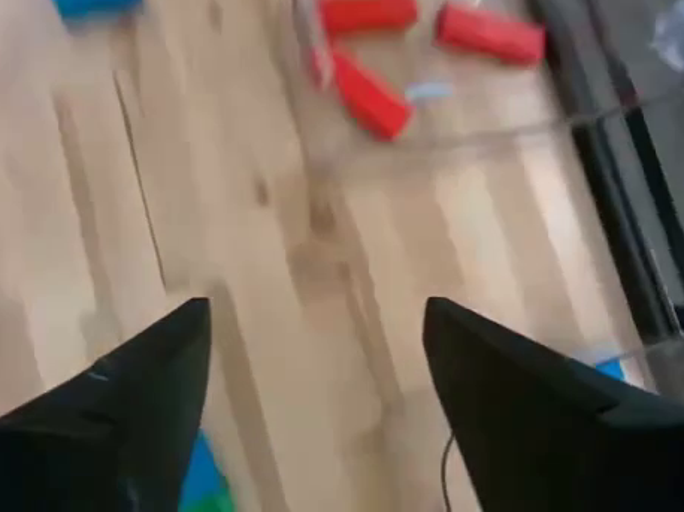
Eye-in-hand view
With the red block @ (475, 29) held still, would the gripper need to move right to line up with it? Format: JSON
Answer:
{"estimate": true}
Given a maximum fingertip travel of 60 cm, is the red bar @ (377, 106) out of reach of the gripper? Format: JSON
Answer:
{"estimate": false}
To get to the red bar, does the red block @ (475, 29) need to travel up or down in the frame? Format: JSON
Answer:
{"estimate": "down"}
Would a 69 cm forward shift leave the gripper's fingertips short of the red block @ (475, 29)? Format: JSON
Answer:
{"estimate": false}
